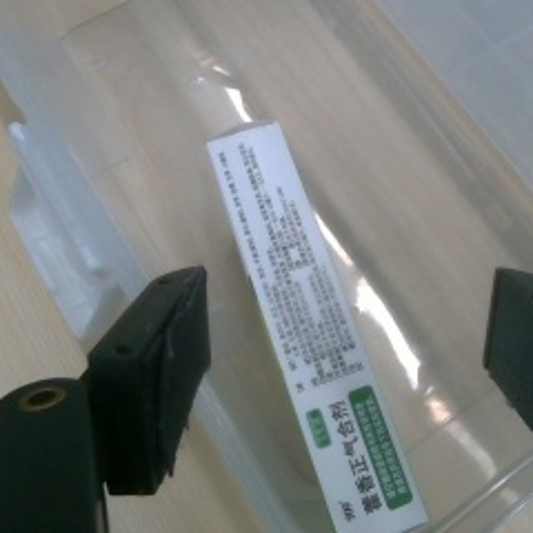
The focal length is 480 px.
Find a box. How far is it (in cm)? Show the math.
Location: (312, 323)
Endpoints: (274, 347), (351, 318)
Apparent size = sqrt((351 - 274)**2 + (347 - 318)**2) = 82 px
Real size ~ 2.6 cm
Distance = focal length * real size / apparent size = 480 * 2.6 / 82 = 15.2 cm
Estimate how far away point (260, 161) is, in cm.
16.4
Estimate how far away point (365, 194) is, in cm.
26.9
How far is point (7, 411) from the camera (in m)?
0.061
